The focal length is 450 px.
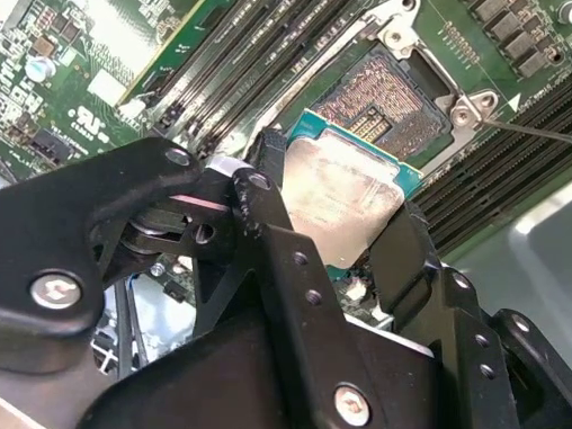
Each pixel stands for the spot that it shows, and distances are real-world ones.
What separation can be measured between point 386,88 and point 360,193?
7.0cm

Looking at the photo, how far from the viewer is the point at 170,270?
25.1 centimetres

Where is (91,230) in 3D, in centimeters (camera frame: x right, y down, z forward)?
(-3.2, 0.3, 7.6)

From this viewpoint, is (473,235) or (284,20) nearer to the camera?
(284,20)

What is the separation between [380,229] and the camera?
0.492 ft

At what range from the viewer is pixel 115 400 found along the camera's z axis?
0.184 ft

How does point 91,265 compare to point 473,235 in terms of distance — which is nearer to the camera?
point 91,265

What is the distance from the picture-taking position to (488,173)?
0.21 meters

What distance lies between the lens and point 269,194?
110 mm

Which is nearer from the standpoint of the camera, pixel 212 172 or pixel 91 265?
pixel 91 265

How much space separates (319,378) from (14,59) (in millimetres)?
200

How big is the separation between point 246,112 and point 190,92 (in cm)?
2.5

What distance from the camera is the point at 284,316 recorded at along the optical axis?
0.236ft

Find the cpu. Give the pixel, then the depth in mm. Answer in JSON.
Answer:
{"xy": [346, 187], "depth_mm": 141}

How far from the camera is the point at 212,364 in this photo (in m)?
0.07

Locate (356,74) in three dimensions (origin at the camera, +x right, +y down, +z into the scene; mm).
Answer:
(30, -59, 188)

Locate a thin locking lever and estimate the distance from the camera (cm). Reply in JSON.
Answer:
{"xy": [557, 135], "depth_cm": 19.5}

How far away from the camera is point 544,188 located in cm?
21.4

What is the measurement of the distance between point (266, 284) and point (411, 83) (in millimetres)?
139
